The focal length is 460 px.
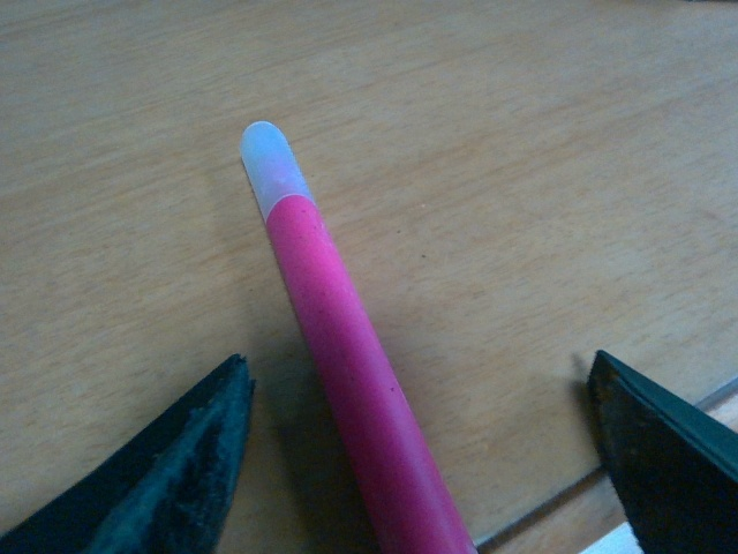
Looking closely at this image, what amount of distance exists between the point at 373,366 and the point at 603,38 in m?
0.181

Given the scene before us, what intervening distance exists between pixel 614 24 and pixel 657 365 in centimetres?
16.3

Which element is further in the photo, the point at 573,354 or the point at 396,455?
the point at 573,354

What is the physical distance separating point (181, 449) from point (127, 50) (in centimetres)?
20.5

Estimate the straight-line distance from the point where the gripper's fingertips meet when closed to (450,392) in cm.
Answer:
1.2

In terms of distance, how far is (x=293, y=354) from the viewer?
0.375 ft

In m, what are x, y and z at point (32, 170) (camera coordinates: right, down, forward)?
(-0.118, -0.040, 0.160)

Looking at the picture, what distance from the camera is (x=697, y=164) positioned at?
0.475ft

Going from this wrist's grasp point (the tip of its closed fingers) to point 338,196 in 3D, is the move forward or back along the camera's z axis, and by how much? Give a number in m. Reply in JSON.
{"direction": "forward", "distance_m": 0.042}

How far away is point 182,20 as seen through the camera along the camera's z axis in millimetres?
220

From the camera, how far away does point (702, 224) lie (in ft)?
0.428

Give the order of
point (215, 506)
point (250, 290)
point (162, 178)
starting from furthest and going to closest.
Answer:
point (162, 178) > point (250, 290) > point (215, 506)

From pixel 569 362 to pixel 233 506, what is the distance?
8.2cm

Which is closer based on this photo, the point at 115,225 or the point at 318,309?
the point at 318,309

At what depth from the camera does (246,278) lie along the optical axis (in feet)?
0.424

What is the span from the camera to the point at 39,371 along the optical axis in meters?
0.114

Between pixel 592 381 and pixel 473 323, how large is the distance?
0.030 meters

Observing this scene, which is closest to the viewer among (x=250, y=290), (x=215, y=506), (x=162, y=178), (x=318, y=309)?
(x=215, y=506)

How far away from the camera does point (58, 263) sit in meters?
0.134

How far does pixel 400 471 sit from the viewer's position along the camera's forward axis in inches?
3.27

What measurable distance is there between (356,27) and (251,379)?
17.0 centimetres

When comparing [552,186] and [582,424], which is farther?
[552,186]

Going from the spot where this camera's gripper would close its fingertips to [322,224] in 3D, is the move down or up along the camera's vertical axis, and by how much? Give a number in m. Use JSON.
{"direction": "up", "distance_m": 0.034}

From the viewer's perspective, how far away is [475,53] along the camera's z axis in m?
0.188

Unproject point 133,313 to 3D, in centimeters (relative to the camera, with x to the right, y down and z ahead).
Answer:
(-6.4, 0.8, 12.4)

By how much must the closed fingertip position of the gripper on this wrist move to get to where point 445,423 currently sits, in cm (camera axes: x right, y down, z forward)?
(0.7, 1.3, 0.1)

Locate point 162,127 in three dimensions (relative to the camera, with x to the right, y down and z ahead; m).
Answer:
(-0.077, -0.058, 0.171)
